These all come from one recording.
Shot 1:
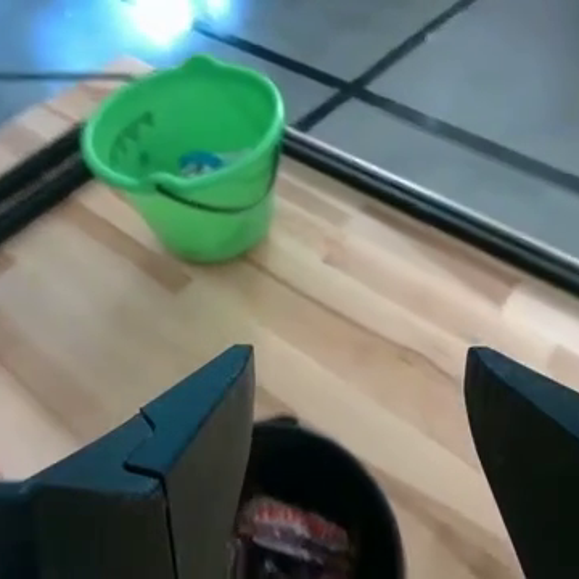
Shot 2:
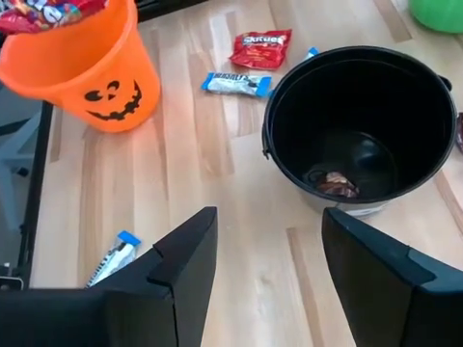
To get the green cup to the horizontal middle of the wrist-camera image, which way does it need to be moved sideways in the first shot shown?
right
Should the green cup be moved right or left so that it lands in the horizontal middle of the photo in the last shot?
left
